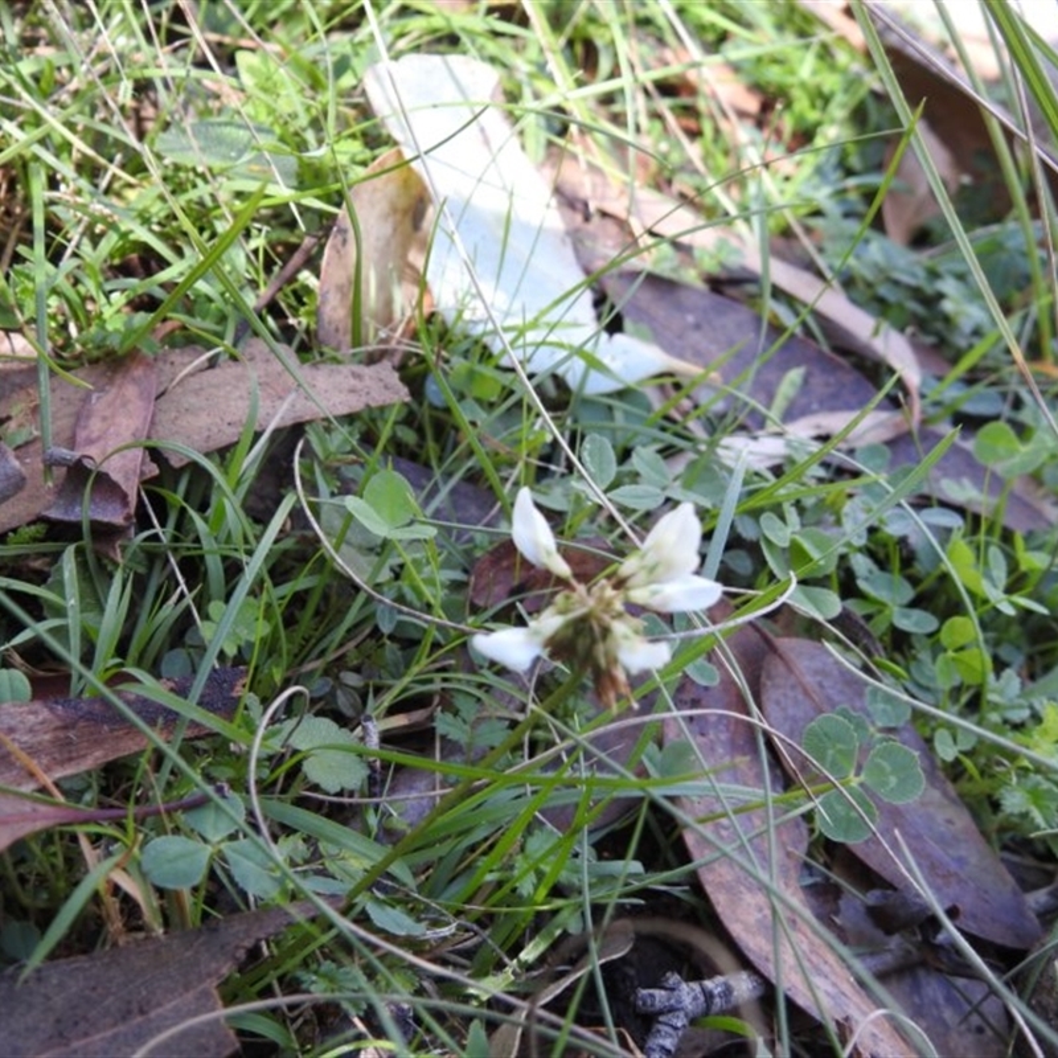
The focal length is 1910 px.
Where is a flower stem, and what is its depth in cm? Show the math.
Pixel: (470, 779)
Opposite edges: (348, 898), (583, 671)
Apparent size = √((583 − 348)² + (898 − 671)²) = 327 px
Real size ≈ 3.1 cm
Distance from the camera = focal length × real size / apparent size = 1910 × 3.1 / 327 = 18.1 cm
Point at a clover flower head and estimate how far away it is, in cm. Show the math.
Pixel: (603, 602)
Opposite edges: (479, 652), (698, 562)
Apparent size = √((698 − 479)² + (652 − 562)²) = 237 px
Real size ≈ 2.1 cm
Distance from the camera = focal length × real size / apparent size = 1910 × 2.1 / 237 = 16.9 cm
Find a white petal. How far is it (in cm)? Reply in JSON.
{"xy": [677, 594], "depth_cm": 17.0}
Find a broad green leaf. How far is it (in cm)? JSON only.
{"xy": [328, 754], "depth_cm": 19.8}
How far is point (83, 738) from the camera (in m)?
0.187
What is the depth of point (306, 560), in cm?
22.1
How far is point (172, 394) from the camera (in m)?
0.222
